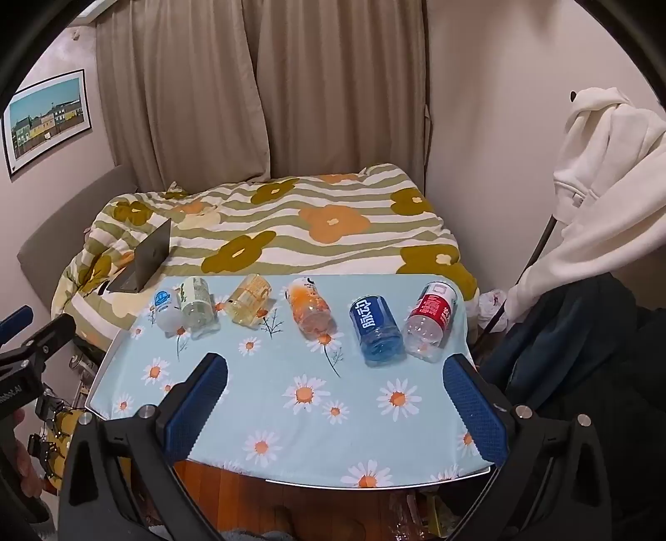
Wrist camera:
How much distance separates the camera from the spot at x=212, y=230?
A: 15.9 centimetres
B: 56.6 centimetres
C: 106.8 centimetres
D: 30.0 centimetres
C
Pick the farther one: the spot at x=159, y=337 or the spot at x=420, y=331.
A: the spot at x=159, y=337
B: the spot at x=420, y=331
A
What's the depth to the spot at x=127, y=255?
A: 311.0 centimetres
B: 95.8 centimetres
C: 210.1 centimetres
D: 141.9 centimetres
B
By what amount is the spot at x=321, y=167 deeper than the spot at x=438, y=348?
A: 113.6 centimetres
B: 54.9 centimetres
A
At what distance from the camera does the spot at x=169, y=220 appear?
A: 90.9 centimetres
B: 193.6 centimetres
A
